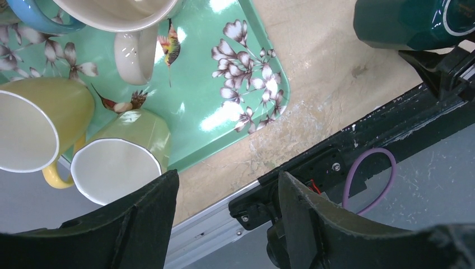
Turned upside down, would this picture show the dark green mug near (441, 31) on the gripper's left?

yes

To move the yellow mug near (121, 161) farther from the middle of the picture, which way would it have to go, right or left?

left

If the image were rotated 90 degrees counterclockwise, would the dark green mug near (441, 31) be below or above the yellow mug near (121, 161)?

above

